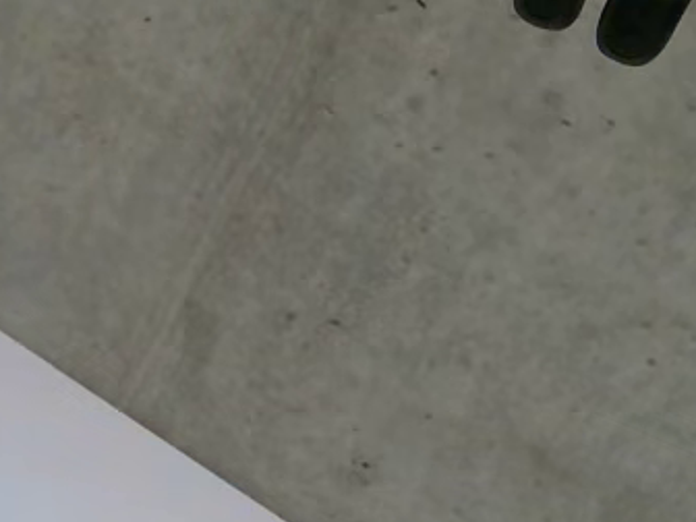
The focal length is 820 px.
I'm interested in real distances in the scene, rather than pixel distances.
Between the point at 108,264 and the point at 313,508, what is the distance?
0.28 meters

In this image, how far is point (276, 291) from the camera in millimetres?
680

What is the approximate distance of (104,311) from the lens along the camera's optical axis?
2.365ft

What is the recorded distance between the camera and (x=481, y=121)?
0.63 metres

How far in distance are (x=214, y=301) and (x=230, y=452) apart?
0.13 metres

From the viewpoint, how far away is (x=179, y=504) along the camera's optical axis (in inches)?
24.61

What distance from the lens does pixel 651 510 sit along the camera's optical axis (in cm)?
61.6

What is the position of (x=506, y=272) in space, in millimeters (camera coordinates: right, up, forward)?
(121, -8, 634)

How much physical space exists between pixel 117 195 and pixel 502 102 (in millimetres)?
339

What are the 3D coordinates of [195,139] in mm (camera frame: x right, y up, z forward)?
(-131, 104, 693)

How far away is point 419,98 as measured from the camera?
2.113 ft

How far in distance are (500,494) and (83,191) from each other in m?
0.44

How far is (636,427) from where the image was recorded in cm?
61.6

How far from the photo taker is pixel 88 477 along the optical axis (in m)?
0.59

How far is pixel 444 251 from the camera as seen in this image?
2.115 ft

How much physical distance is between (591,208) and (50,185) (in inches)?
18.36

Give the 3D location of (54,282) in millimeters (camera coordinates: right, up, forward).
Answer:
(-267, -20, 732)

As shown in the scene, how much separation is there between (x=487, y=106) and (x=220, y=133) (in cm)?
22.2
